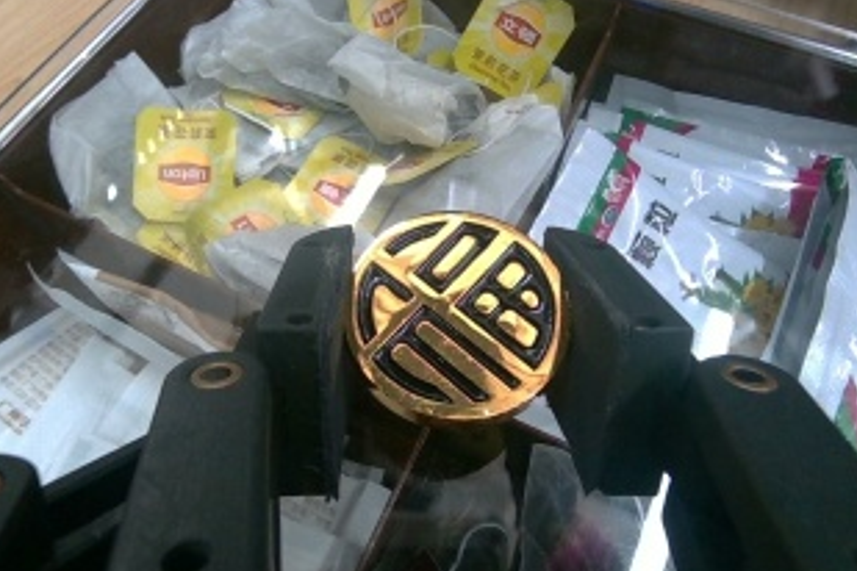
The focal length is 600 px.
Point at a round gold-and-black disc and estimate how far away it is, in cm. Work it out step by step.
Location: (459, 317)
Edge pixels: (350, 317), (564, 317)
Size in pixels = 564 − 350 = 214 px
Actual size ≈ 3.2 cm
Depth = focal length × actual size ÷ size in pixels = 600 × 3.2 ÷ 214 = 9.0 cm
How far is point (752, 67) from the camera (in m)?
0.17
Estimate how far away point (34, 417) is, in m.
0.15
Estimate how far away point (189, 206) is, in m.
0.17
